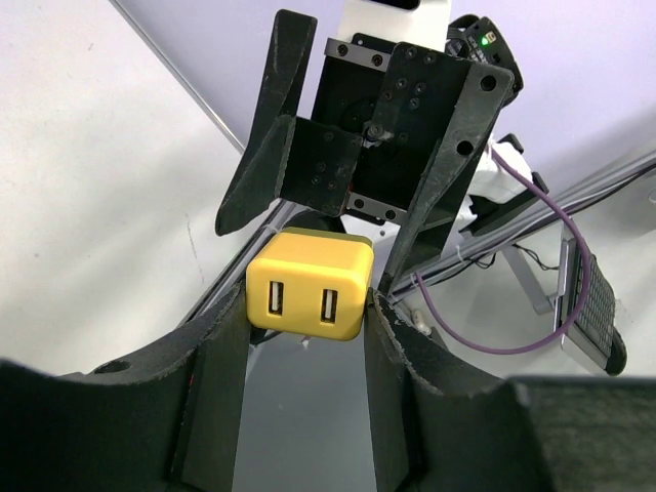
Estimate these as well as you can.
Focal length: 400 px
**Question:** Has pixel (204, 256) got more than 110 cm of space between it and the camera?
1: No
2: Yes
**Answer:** 1

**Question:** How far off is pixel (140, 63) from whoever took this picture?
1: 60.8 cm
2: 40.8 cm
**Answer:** 1

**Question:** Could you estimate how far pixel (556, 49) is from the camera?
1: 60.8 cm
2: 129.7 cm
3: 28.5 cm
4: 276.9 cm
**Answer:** 1

